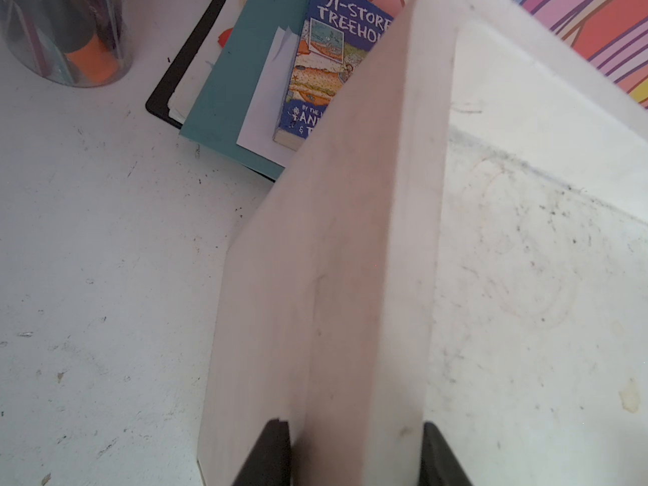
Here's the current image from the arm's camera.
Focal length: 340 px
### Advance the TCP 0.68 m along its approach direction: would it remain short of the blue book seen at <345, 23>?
no

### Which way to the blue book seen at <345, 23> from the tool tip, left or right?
left

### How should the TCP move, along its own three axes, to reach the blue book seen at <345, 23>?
0.018 m to the left / 0.130 m up / 0.374 m forward

